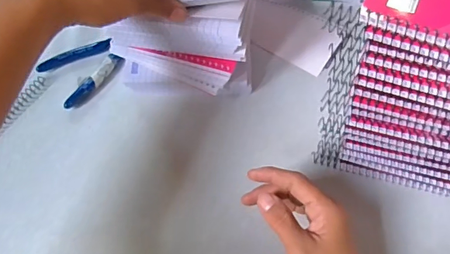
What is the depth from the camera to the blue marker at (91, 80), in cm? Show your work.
Opposite edges: (63, 107), (118, 56)
Physical span parallel to the image plane ≈ 8.4 cm
Span in pixels = √((118 - 63)² + (107 - 56)²) = 75 px
Focal length ≈ 420 px
Distance = focal length × physical span / span in pixels = 420 × 8.4 / 75 = 47.0 cm
